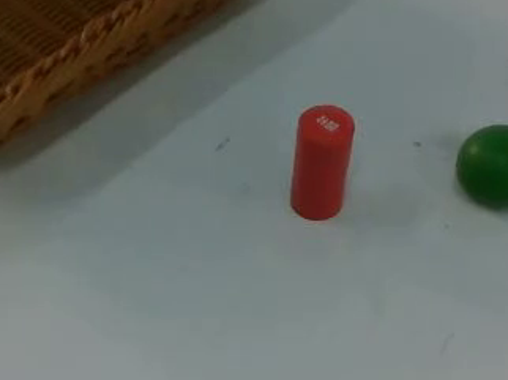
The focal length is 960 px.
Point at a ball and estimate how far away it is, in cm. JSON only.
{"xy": [502, 163], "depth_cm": 50.8}
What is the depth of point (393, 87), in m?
0.60
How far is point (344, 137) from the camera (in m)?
0.48
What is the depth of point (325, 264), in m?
0.51
